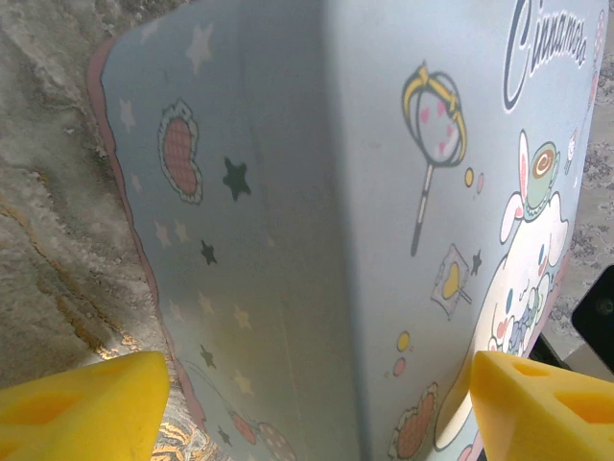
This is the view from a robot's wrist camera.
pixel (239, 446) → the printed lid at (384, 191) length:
3 inches.
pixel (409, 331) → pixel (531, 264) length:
3 inches.
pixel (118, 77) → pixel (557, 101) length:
4 inches.
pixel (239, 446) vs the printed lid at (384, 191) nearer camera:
The printed lid at (384, 191).
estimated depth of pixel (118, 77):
3 inches.
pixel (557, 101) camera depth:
4 inches.
